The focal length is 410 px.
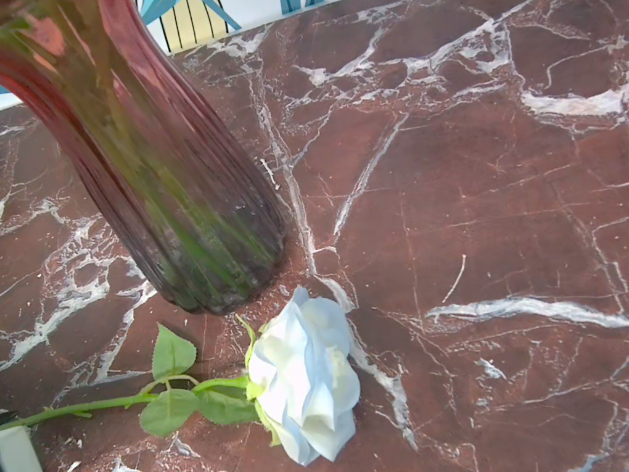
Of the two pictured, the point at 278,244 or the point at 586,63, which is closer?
the point at 278,244

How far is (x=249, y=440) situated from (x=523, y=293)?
0.18 meters

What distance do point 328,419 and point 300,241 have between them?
0.462 feet

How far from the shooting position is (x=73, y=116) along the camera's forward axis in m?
0.17

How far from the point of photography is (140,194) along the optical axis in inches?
8.01

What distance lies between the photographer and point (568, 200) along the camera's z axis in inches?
11.29

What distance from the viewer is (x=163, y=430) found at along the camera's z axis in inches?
9.94

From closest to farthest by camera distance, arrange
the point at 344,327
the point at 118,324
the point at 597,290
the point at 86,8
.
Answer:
the point at 86,8
the point at 344,327
the point at 597,290
the point at 118,324

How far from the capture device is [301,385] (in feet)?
0.64

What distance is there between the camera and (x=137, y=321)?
0.30 meters

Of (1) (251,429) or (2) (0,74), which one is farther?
(1) (251,429)

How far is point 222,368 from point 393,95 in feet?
0.81

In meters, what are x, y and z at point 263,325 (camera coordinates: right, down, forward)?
(-0.037, 0.058, 0.281)

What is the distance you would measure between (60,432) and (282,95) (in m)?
0.32

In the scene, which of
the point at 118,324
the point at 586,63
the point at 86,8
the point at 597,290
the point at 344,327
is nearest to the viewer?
the point at 86,8

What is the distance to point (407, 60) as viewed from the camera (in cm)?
38.2

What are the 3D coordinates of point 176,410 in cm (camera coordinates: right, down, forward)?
(-9.3, 10.8, 25.8)

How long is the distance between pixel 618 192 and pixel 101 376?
1.195 ft

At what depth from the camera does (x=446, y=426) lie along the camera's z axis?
0.755ft

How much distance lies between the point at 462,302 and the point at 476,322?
0.01 metres

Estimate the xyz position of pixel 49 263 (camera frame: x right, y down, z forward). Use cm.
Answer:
(-24.0, 2.3, 35.1)

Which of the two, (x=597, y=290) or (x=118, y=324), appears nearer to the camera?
(x=597, y=290)

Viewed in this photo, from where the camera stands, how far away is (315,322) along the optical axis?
210mm
